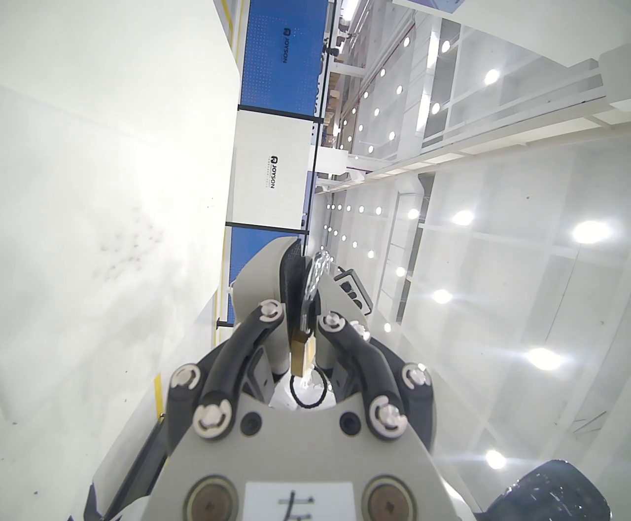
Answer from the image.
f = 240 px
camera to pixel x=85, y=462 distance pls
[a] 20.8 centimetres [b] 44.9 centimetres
[a] 20.8 centimetres
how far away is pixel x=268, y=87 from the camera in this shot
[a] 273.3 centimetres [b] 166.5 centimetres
[a] 273.3 centimetres
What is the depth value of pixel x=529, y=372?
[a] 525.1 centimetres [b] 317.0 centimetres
[b] 317.0 centimetres
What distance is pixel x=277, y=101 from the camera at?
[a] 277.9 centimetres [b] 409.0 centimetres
[a] 277.9 centimetres
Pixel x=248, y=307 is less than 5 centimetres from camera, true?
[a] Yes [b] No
[b] No
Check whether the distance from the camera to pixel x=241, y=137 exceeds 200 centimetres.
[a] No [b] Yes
[b] Yes
